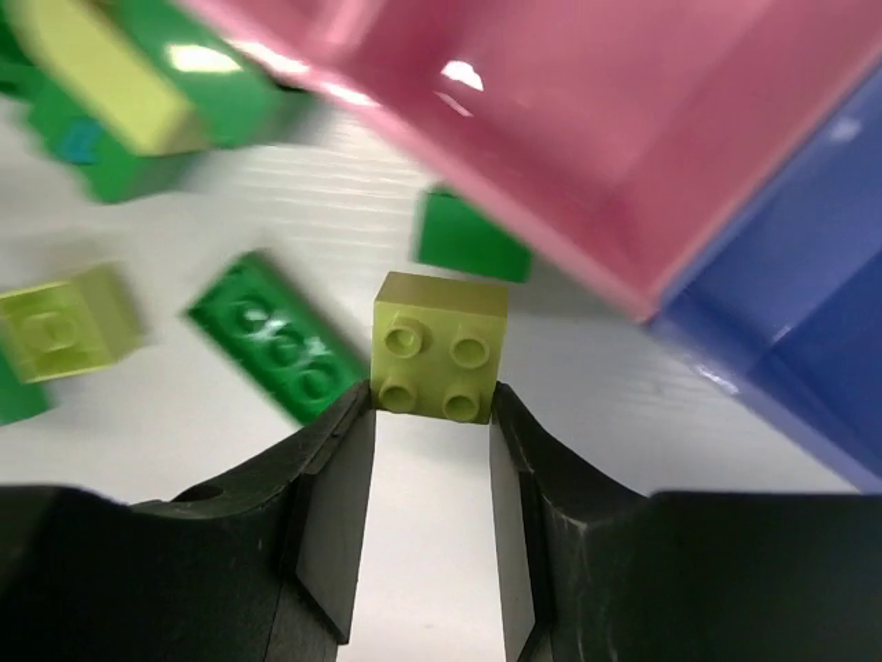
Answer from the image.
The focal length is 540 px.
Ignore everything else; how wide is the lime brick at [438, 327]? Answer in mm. 31 mm.
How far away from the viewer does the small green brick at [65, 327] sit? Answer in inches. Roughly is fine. 7 in.
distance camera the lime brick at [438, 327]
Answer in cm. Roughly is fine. 13 cm.
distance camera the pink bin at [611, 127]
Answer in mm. 157 mm.
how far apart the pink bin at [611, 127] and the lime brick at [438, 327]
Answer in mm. 82 mm.
